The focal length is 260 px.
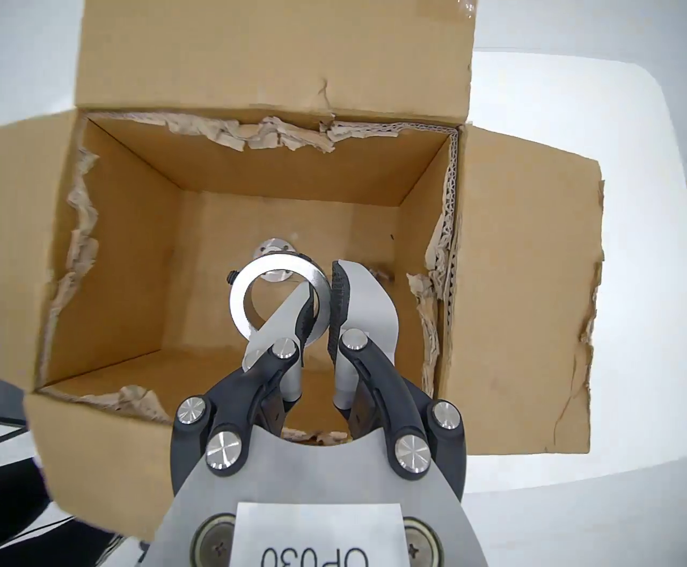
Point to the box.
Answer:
[526,300]

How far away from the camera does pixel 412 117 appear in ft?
0.587

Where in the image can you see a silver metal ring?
[244, 300]

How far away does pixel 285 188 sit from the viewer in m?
0.304

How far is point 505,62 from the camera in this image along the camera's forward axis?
0.349 meters

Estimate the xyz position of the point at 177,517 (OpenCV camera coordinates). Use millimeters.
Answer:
(-30, 50, 49)

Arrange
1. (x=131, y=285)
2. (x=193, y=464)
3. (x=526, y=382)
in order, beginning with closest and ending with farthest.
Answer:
(x=193, y=464)
(x=526, y=382)
(x=131, y=285)

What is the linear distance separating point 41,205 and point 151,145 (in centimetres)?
10.0

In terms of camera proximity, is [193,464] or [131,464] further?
[131,464]

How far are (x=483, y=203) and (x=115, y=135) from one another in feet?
1.022

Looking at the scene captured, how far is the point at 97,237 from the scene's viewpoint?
8.88 inches

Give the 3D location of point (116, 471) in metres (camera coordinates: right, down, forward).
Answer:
(-0.154, 0.146, 0.175)

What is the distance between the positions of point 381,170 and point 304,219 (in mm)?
131

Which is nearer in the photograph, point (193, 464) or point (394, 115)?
point (193, 464)

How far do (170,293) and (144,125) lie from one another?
21.0 centimetres

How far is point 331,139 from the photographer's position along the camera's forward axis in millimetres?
199

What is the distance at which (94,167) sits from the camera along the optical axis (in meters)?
0.216

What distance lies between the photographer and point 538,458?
29.8 centimetres

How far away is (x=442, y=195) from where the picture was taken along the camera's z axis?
0.185 m
